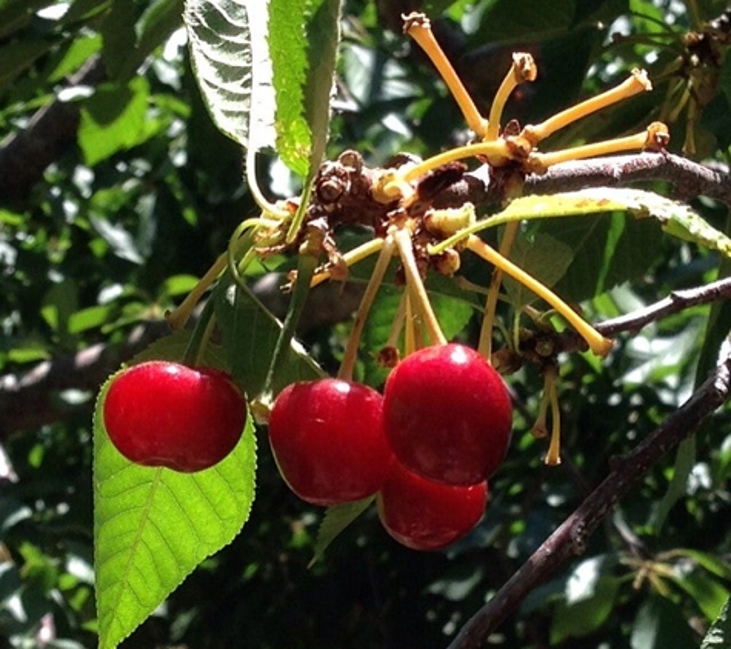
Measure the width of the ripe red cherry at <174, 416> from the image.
0.8 inches
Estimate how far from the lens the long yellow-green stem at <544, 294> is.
10.6 inches
